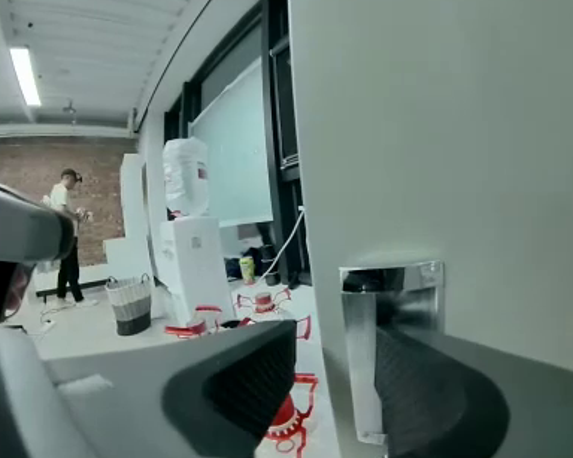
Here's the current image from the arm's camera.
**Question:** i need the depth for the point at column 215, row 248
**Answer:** ~132.8 centimetres.

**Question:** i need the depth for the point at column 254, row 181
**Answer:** ~166.8 centimetres.

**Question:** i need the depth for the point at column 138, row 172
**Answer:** ~316.0 centimetres.

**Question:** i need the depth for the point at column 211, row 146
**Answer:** ~220.6 centimetres.

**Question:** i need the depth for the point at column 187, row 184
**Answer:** ~127.3 centimetres.

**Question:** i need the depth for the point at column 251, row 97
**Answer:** ~160.5 centimetres.

